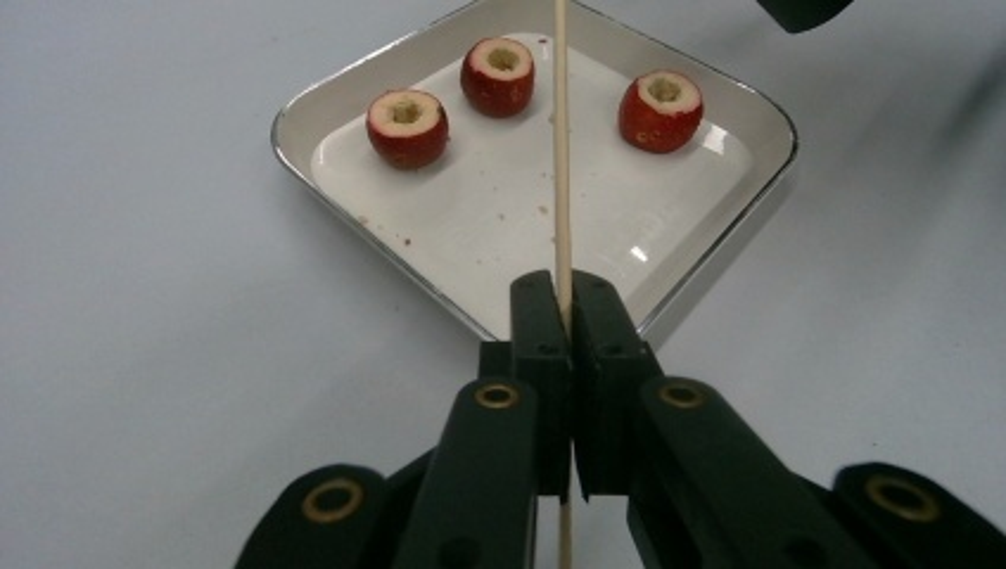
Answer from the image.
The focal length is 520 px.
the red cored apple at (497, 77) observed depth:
7.6 inches.
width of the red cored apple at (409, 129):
1.1 inches.
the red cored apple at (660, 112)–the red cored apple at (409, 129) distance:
3.6 inches.
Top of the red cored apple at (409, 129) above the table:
0.8 inches.
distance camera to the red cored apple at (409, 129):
7.0 inches.
